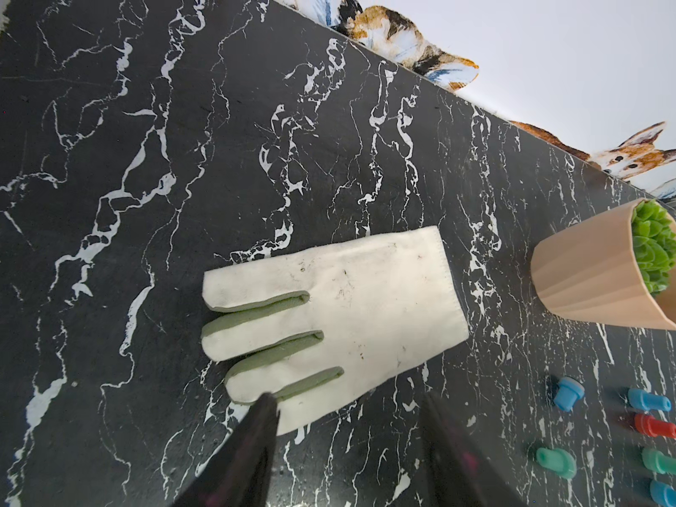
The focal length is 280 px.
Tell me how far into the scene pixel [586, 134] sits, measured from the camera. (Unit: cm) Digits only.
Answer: 48.8
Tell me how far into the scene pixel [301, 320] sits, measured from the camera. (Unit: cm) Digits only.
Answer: 25.3
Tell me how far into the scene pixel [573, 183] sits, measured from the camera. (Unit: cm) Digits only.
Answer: 48.0
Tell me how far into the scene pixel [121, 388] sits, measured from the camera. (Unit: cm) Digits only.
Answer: 21.0
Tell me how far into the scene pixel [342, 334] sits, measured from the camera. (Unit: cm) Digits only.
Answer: 26.3
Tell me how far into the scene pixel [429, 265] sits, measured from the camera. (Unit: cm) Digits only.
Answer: 31.7
